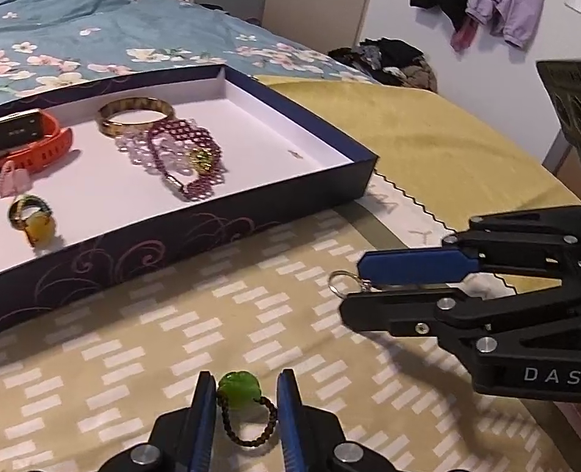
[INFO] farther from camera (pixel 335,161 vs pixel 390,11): Pixel 390,11
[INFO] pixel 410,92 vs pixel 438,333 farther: Pixel 410,92
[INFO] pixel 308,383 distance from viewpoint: 13.9 cm
